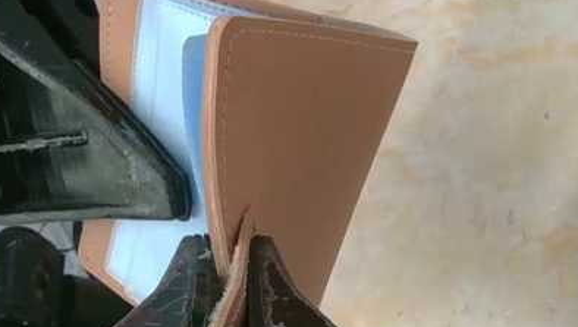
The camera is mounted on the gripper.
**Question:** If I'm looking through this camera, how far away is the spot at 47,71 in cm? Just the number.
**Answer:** 17.4

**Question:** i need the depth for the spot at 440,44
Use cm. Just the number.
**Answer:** 36.4

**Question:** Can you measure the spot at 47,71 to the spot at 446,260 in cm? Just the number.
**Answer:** 21.7

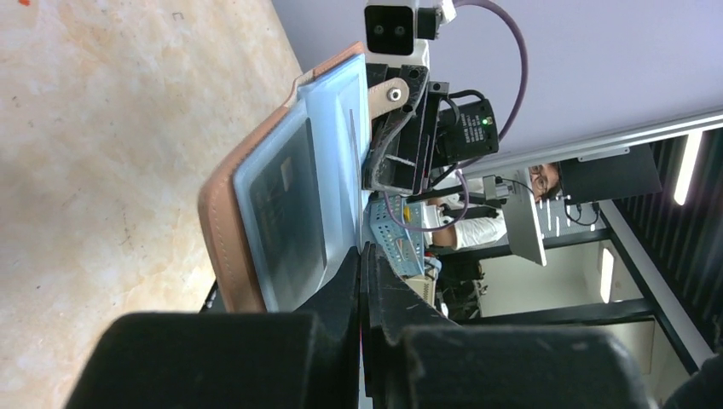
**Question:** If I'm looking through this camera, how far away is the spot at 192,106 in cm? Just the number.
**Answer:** 36.3

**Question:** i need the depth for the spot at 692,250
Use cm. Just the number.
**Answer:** 336.4

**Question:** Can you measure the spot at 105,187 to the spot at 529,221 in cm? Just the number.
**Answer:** 102.2

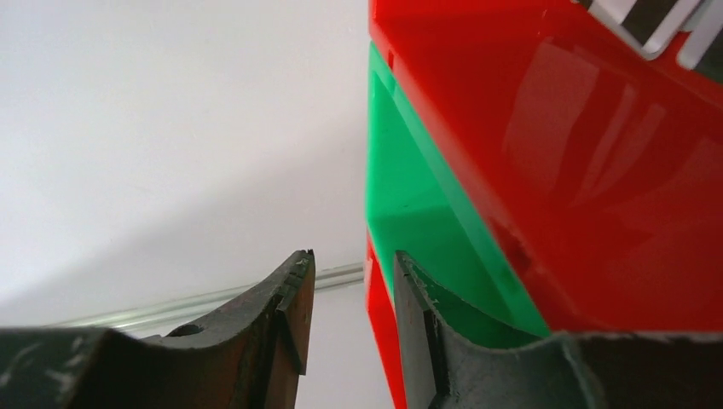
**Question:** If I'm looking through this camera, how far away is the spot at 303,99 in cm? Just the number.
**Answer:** 43.4

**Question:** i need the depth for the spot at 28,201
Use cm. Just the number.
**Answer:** 45.2

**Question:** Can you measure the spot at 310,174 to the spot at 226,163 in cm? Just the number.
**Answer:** 11.2

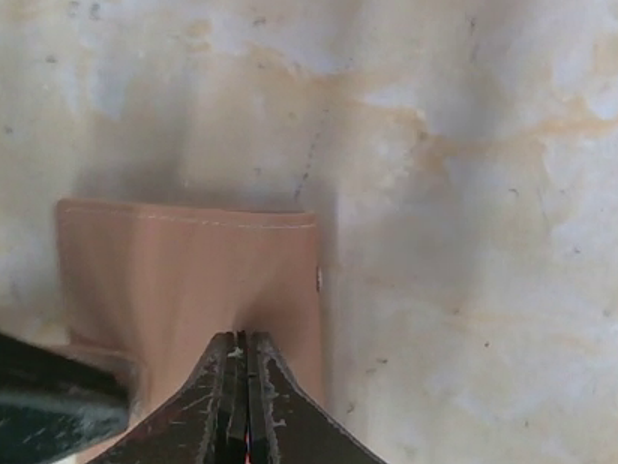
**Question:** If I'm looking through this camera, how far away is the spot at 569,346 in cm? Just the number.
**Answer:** 14.7

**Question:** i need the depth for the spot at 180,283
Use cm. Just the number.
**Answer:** 16.2

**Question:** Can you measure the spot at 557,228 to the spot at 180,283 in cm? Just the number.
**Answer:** 8.9

